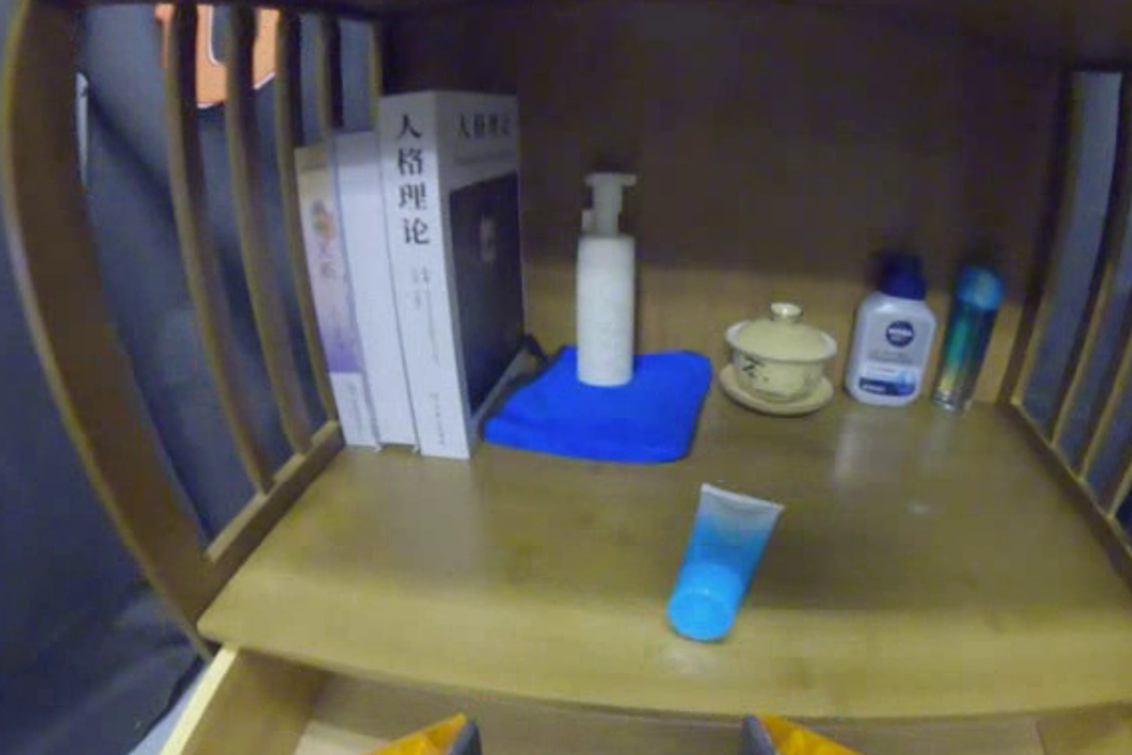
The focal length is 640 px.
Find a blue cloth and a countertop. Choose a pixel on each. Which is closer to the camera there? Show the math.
Blue cloth: pixel (600, 411), depth ≈ 44.3 cm
Countertop: pixel (931, 586), depth ≈ 30.9 cm
Comparison: 30.9 < 44.3
Closer: countertop
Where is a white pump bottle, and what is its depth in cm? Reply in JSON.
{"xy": [604, 283], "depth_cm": 45.1}
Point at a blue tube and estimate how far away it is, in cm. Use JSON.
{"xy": [720, 560], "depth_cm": 29.1}
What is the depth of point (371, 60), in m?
0.35
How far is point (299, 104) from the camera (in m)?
0.28
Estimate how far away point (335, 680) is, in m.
0.38
